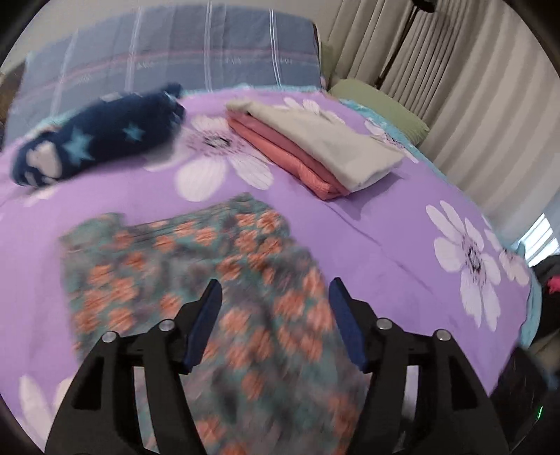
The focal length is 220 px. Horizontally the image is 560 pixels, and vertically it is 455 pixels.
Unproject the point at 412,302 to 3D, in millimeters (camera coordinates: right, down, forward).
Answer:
(146, 81, 191)

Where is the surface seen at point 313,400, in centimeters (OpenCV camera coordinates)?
(2.7, 12.9, 12.1)

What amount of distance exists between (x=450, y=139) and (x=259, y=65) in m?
0.94

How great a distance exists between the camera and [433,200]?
32.7cm

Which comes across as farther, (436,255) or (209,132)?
(209,132)

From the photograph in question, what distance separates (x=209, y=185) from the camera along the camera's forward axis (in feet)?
0.79

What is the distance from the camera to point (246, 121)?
1.100ft

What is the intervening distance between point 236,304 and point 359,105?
863 millimetres

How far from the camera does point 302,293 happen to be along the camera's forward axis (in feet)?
0.57

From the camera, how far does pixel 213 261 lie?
0.18m

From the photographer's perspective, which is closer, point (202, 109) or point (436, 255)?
point (436, 255)

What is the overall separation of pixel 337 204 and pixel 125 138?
29.4 cm

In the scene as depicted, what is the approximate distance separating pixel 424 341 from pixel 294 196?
0.720 feet

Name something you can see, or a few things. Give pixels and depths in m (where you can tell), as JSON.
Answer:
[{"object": "green pillow", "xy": [378, 108], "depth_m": 0.769}, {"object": "purple flowered bedspread", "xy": [385, 224], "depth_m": 0.259}, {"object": "blue plaid pillow", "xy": [174, 52]}]

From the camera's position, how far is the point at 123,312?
0.13 meters

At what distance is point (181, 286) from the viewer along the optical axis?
6.50 inches

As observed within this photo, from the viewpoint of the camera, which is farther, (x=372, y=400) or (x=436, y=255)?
(x=436, y=255)

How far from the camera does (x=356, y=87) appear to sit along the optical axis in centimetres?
87.1
